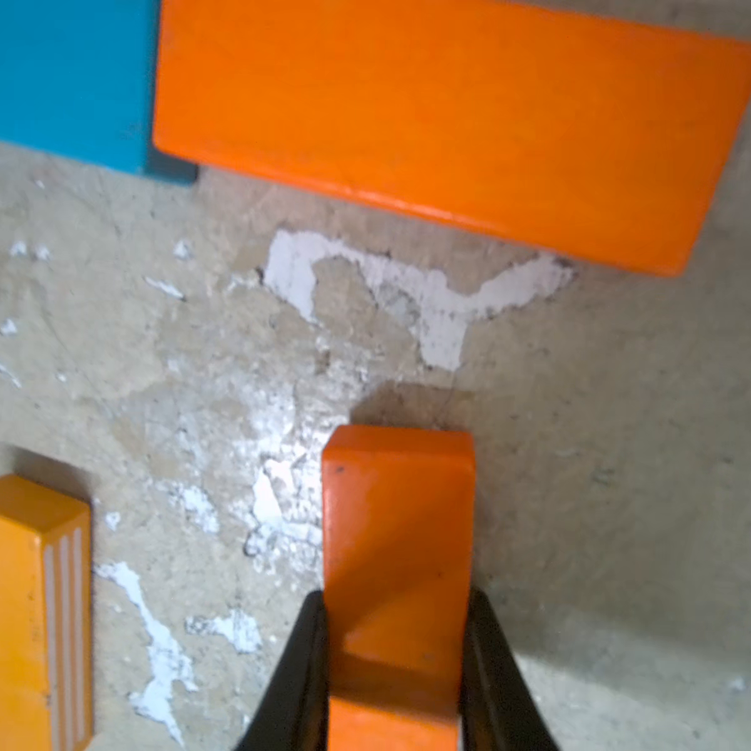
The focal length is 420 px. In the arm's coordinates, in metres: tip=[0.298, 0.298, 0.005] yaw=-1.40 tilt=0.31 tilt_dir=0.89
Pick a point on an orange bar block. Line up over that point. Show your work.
Orange bar block: at (21, 525)
Where the gripper would land: (394, 614)
Gap right in the picture ≈ -0.092 m
Gap up in the picture ≈ 0.013 m
Picture right, in the arm's axes = (cos(yaw), sin(yaw)) = (cos(-1.40), sin(-1.40)) = (0.170, -0.985)
Picture up, in the arm's axes = (-sin(yaw), cos(yaw)) = (0.985, 0.170)
Move = gap right × picture right + gap up × picture up = -0.092 × (0.170, -0.985) + 0.013 × (0.985, 0.170) = (-0.003, 0.093) m
Target = tip + move = (0.298, 0.298) + (-0.003, 0.093) = (0.295, 0.391) m
Length of the move = √((-0.003)² + 0.093²) = 0.093 m
Lined up to begin with (within 0.02 m)? 0.093 ≥ 0.02, so no
